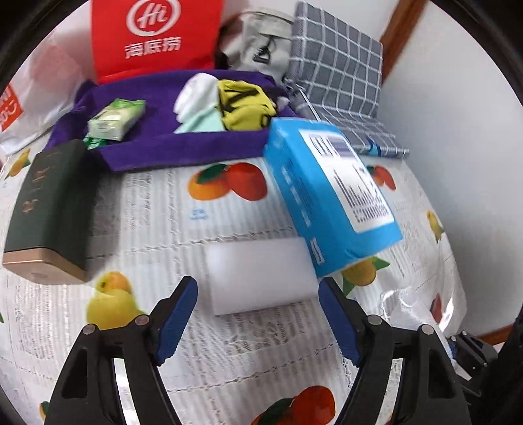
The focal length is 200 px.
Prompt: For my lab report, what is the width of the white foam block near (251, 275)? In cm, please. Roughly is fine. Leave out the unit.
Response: 5

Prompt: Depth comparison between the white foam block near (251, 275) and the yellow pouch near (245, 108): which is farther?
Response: yellow pouch

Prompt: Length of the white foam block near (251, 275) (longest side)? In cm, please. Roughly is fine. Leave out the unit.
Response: 8

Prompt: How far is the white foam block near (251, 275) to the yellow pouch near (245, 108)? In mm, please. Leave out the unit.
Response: 193

